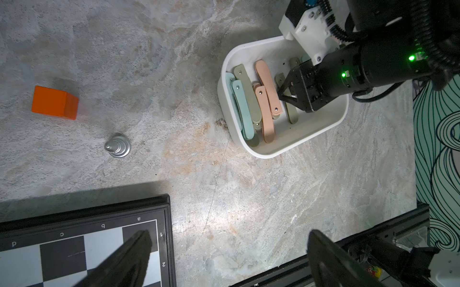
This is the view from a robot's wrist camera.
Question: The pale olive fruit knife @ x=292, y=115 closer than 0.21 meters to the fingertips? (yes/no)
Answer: No.

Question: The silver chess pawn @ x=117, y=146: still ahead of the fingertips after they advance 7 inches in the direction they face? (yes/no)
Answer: No.

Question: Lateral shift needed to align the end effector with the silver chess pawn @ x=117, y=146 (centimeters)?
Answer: 13.5 centimeters left.

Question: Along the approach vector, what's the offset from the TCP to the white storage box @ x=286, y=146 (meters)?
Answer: Still 0.169 meters.

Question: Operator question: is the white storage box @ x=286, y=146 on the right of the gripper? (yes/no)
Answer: Yes.

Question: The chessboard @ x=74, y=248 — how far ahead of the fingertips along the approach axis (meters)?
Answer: Approximately 0.054 meters.

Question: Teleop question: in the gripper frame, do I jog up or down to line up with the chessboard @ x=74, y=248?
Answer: Go down.

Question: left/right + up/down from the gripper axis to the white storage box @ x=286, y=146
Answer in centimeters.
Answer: Shift 9.6 centimeters right and 3.0 centimeters down.

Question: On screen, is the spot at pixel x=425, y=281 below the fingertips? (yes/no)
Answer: Yes.

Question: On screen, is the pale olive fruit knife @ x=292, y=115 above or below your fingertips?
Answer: In the picture, the pale olive fruit knife @ x=292, y=115 is above the fingertips.

